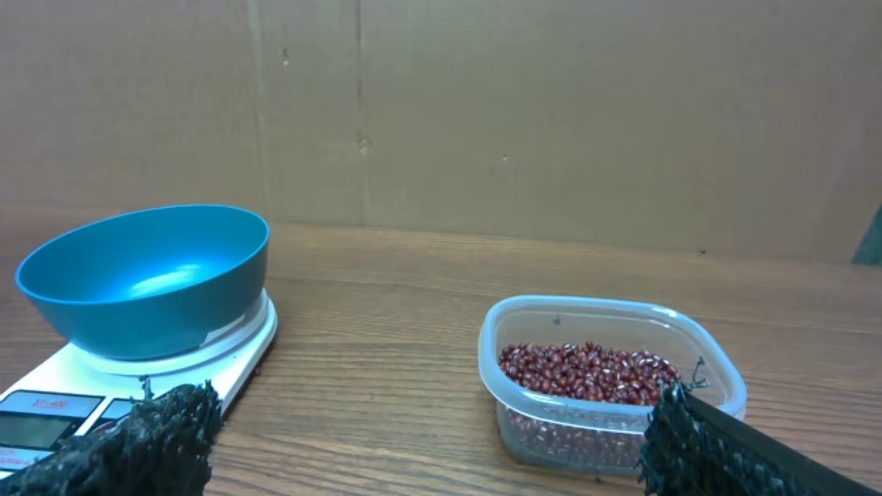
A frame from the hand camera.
Want the white scale seen at [75, 394] closer to the image centre? Push it from which side, right or left?

left

Does the white scale seen at [75, 394] appear somewhere other than left of the photo's centre?

no

